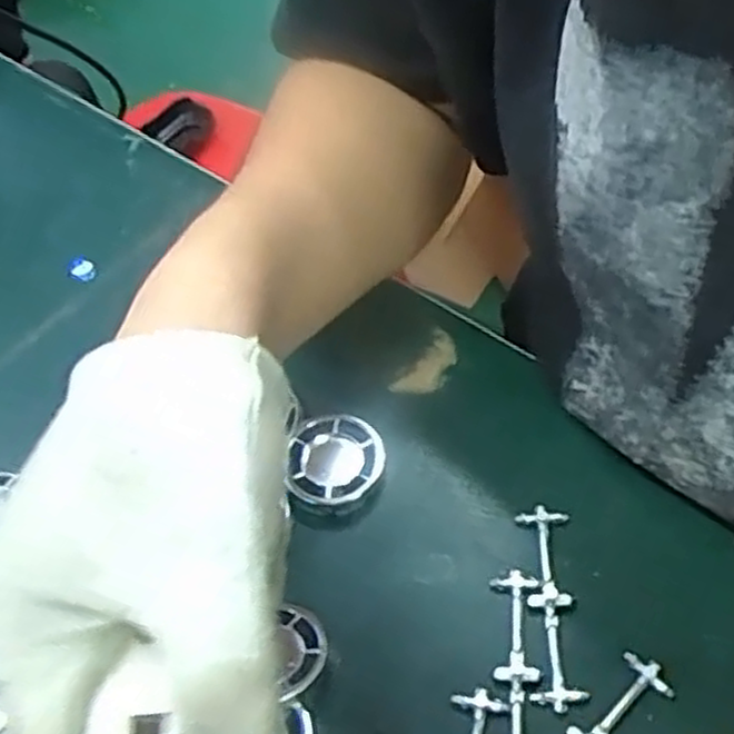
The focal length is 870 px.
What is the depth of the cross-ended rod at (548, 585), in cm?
31.5
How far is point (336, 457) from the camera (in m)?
0.332
